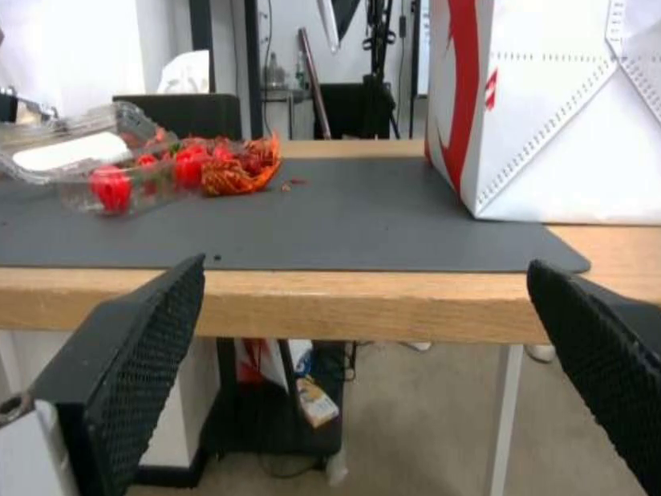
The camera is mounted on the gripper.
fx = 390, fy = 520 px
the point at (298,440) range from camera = 1214 mm
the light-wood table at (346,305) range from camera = 220 mm
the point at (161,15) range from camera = 940 mm
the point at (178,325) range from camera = 102 mm
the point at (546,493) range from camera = 1129 mm
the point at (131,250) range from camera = 287 mm
